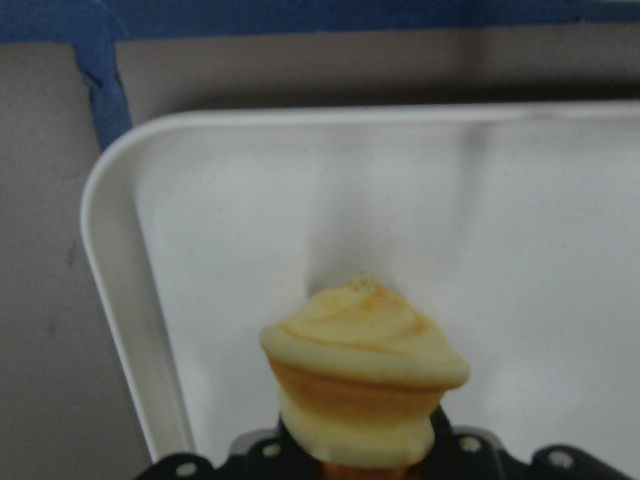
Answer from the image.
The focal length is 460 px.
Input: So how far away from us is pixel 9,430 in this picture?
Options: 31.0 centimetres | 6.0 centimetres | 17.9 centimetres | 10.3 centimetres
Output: 17.9 centimetres
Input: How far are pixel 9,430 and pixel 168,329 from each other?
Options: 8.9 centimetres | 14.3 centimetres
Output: 8.9 centimetres
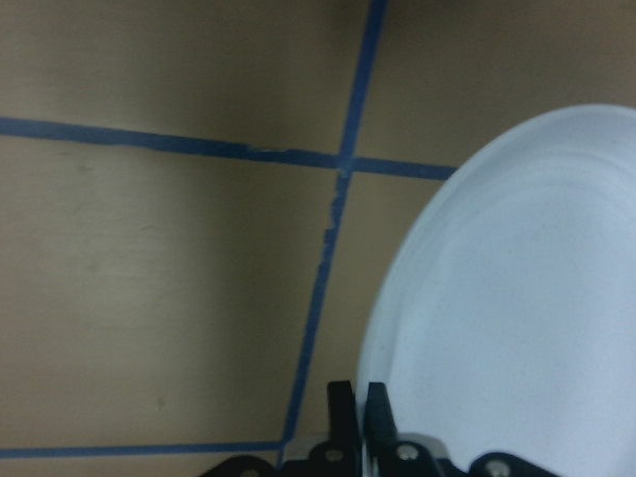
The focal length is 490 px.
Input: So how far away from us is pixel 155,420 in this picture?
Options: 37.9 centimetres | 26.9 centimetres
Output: 37.9 centimetres
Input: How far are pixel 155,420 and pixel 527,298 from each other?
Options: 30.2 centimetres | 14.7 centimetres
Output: 30.2 centimetres
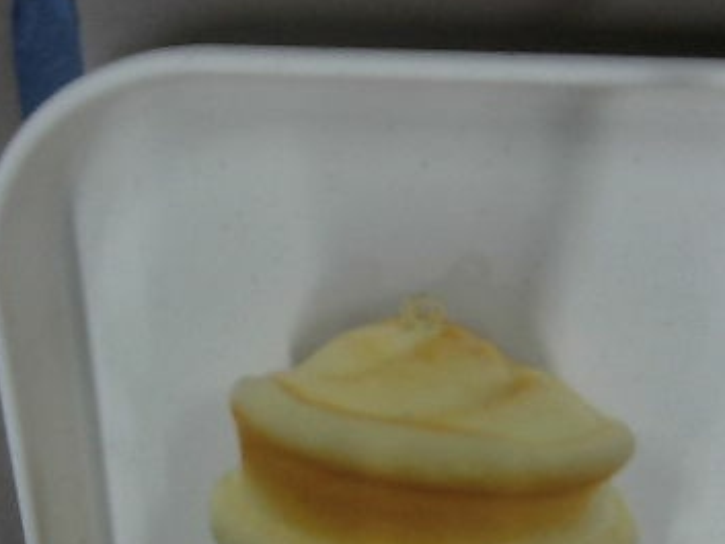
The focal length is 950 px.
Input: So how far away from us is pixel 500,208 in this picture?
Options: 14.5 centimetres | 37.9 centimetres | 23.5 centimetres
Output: 14.5 centimetres
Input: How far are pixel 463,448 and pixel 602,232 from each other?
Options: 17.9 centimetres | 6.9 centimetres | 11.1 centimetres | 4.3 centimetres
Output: 4.3 centimetres
